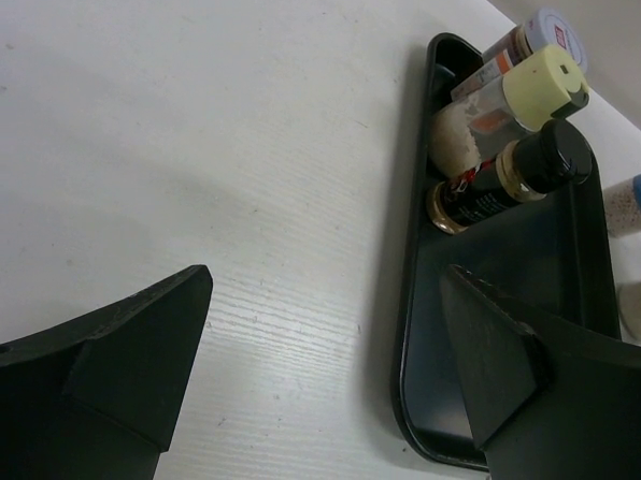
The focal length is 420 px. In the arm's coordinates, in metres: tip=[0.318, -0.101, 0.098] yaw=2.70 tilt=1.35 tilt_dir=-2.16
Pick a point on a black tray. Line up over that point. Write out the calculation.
Black tray: pixel (543, 249)
Going straight down, the gripper lands at: (236, 318)
Gap right in the picture ≈ 0.281 m
Gap up in the picture ≈ 0.093 m
Picture right, in the arm's axes = (cos(yaw), sin(yaw)) = (cos(2.70), sin(2.70)) = (-0.904, 0.427)
Picture up, in the arm's axes = (-sin(yaw), cos(yaw)) = (-0.427, -0.904)
Move = gap right × picture right + gap up × picture up = 0.281 × (-0.904, 0.427) + 0.093 × (-0.427, -0.904) = (-0.294, 0.036) m
Goal = tip + move = (0.318, -0.101) + (-0.294, 0.036) = (0.024, -0.065) m
Distance to move = √((-0.294)² + 0.036²) = 0.296 m
Lined up to begin with (within 0.02 m)? 0.296 ≥ 0.02, so no
